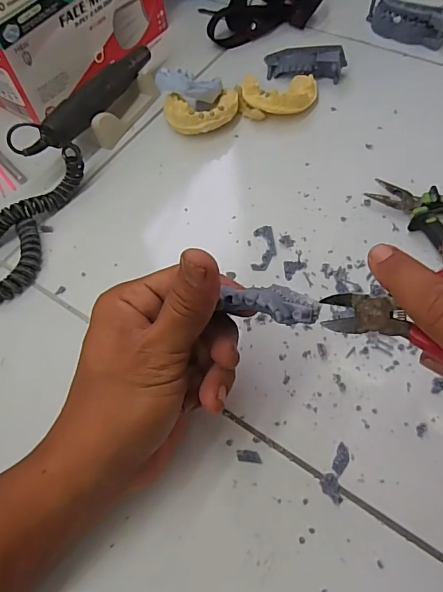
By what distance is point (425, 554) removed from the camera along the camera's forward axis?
248 millimetres

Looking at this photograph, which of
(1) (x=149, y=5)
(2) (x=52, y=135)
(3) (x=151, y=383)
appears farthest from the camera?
(1) (x=149, y=5)

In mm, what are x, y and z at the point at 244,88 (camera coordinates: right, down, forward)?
(22, -198, 415)

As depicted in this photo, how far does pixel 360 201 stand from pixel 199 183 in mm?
137

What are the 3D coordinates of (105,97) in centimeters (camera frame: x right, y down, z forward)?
(-10.6, -18.2, 39.9)

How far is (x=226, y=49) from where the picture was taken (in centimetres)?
47.3

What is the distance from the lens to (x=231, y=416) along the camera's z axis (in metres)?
0.292

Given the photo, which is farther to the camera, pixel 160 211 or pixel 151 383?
pixel 160 211

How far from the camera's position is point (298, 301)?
23.8 centimetres

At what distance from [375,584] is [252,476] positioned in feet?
0.270

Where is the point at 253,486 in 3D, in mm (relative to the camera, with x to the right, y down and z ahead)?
(19, 112, 271)

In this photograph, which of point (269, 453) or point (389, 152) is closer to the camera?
point (269, 453)

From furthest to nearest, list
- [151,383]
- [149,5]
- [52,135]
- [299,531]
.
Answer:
[149,5] > [52,135] > [299,531] > [151,383]

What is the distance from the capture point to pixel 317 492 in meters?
0.267

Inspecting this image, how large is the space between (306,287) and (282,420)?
9.8 cm

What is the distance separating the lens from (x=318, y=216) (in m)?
0.358

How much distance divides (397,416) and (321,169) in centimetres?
21.0

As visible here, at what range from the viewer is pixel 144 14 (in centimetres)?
46.0

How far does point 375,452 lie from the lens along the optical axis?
27.4 centimetres

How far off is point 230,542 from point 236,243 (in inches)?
7.99

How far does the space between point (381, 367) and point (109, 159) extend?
0.975 feet

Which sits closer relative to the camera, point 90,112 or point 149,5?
point 90,112

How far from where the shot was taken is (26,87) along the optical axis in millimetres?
398
